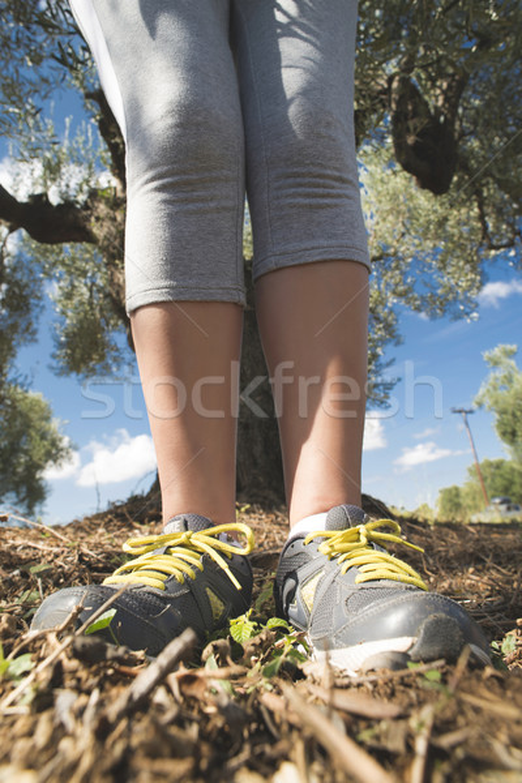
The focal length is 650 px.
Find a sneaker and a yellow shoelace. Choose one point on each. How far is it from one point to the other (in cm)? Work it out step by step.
Sneaker: pixel (167, 585), depth ≈ 51.6 cm
Yellow shoelace: pixel (179, 555), depth ≈ 54.3 cm
Difference in the image plane ≈ 1.8 cm
Depth difference = 54.3 - 51.6 = 2.7 cm
Straight-line distance = √(difference in the image plane² + depth difference²) = √(1.8² + 2.7²) = 3.2 cm
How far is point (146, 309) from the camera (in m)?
0.60
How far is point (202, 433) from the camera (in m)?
0.60
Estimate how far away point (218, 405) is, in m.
0.61
